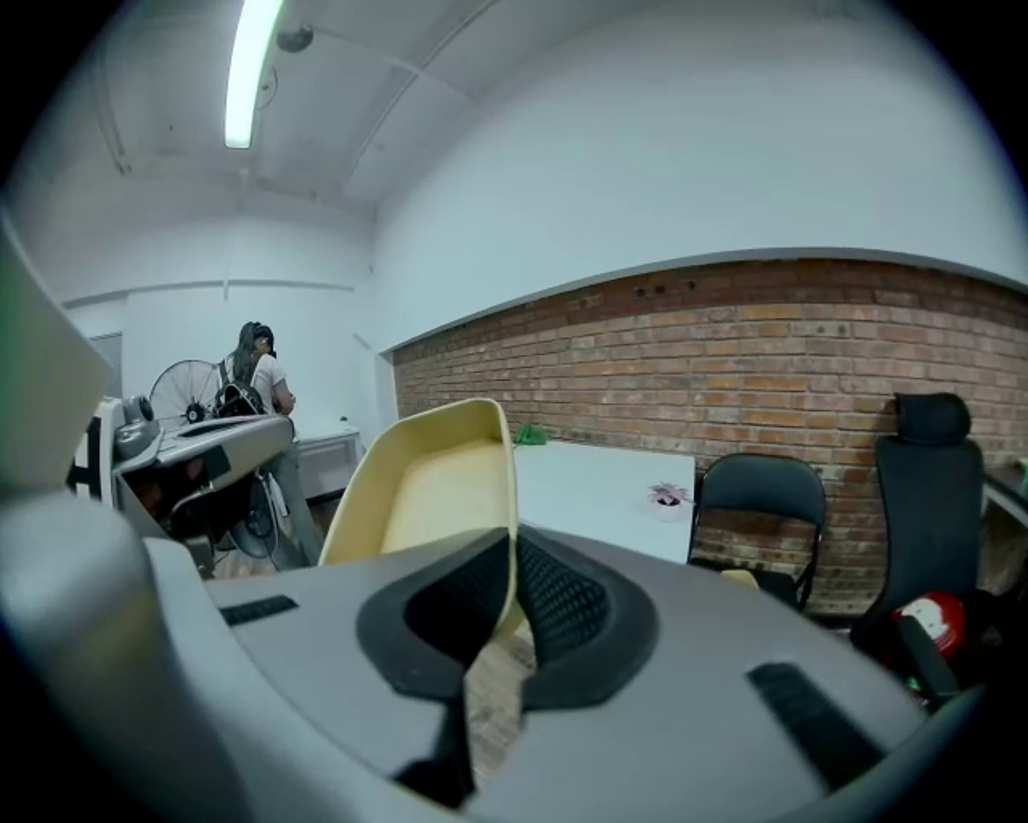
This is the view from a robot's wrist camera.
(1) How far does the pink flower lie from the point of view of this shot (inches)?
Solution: 17.0 inches
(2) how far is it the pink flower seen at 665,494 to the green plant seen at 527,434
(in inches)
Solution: 27.9 inches
